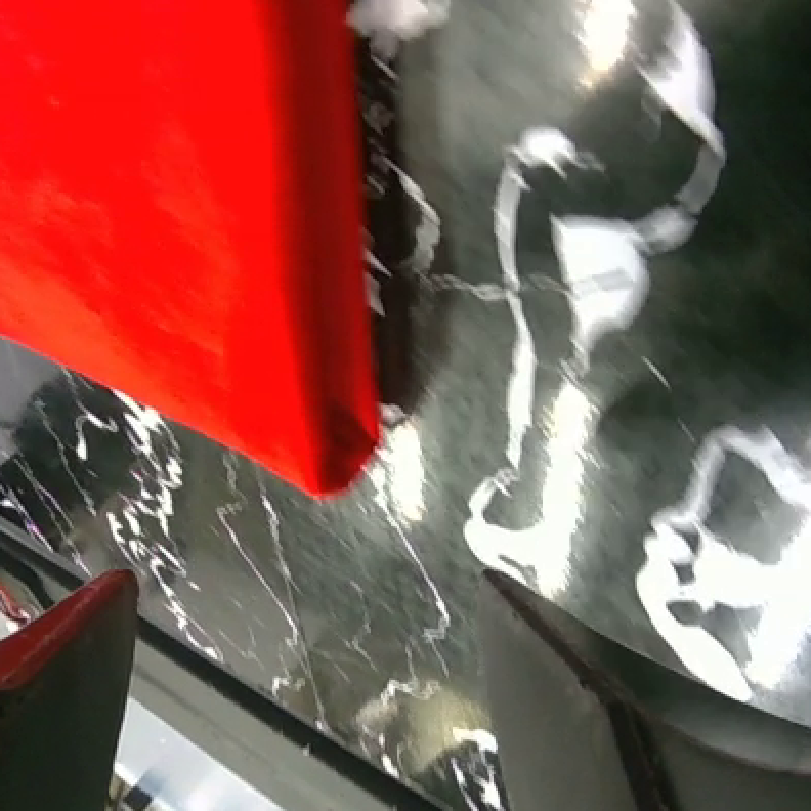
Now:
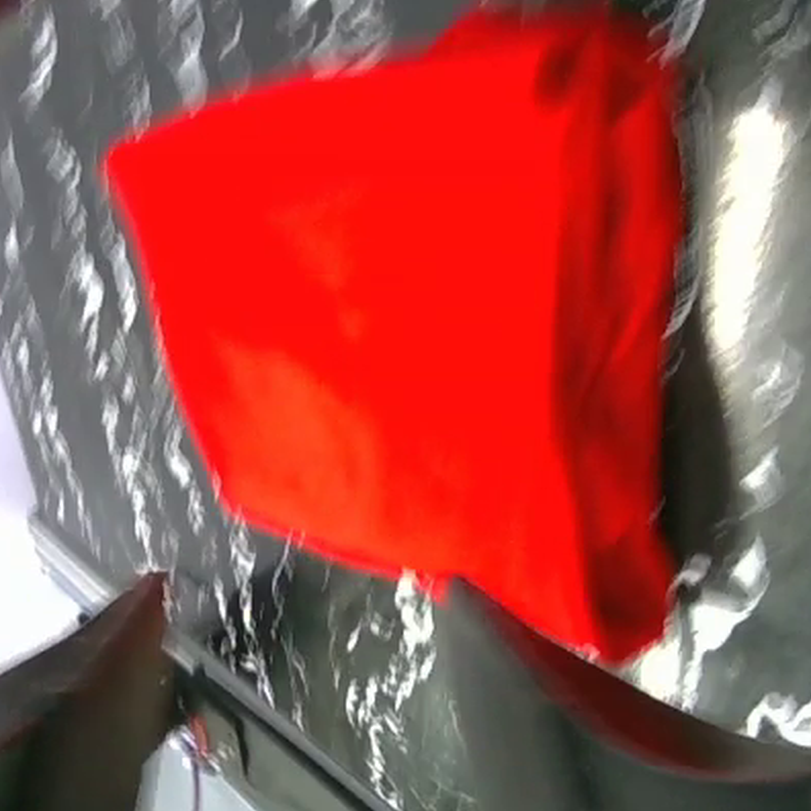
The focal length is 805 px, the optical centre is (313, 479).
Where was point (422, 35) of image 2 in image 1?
out of view
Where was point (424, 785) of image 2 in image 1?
[235, 632]
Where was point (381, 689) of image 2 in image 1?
[140, 509]
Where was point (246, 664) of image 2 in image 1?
[5, 504]
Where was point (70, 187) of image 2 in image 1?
out of view
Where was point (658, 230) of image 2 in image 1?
out of view
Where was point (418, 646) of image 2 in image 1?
[153, 437]
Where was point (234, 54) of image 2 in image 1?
out of view
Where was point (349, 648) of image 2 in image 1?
[83, 459]
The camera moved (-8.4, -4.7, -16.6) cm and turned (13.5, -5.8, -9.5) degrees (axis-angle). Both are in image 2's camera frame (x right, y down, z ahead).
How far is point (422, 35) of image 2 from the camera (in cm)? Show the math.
Same point in image 1: out of view, so can't triangulate
Estimated depth: about 27.4 cm
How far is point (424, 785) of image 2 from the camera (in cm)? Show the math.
Same point in image 1: (235, 632)
Lens distortion: small
With the camera's turn undone = (235, 632) rotated by (-13.5, 5.8, 9.5) degrees = (272, 830)
Shift in x = 272 - 424 = -152 px
Pixels from centre = 272 - 313 = -41 px
Depth = (focal length * move right - pixels from centre * move ahead) / shift = (805 * (-8.4) - (-41) * (-16.6)) / (-152) = (-6762 - 680.6) / (-152) = -7442.6 / (-152) = 49.0 cm
